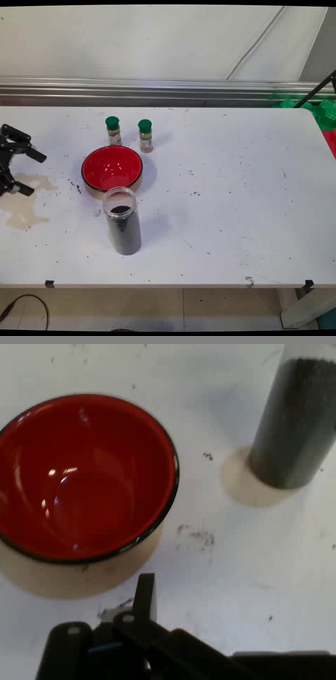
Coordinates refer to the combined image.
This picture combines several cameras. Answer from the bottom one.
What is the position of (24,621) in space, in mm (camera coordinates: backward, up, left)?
(-340, -87, 114)

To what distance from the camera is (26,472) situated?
14.42 inches

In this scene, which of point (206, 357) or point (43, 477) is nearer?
point (43, 477)

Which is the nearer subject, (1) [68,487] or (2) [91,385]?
(1) [68,487]

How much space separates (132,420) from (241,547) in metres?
0.145

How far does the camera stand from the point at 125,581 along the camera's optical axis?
1.165 ft

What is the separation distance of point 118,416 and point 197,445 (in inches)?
3.54

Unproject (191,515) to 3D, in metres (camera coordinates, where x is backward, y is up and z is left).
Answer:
(-0.384, -0.004, -0.021)

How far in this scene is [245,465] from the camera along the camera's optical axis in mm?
410

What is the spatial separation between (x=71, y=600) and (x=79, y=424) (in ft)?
0.501

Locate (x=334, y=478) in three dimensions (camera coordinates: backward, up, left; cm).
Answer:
(-40.2, 3.1, -15.7)

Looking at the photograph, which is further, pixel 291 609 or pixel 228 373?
pixel 228 373

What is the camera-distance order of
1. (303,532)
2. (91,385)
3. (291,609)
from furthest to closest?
(91,385), (303,532), (291,609)

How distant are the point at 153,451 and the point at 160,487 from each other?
33 mm

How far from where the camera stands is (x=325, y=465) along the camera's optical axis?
1.341 ft

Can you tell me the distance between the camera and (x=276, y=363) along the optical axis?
18.56 inches

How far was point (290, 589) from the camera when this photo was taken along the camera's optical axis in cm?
35.2

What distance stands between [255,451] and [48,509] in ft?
0.639

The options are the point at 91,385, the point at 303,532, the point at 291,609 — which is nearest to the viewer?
the point at 291,609

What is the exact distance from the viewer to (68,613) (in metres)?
0.343

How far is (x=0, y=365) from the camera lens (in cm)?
46.5

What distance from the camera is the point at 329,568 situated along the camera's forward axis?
1.184ft

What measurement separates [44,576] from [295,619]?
208 millimetres
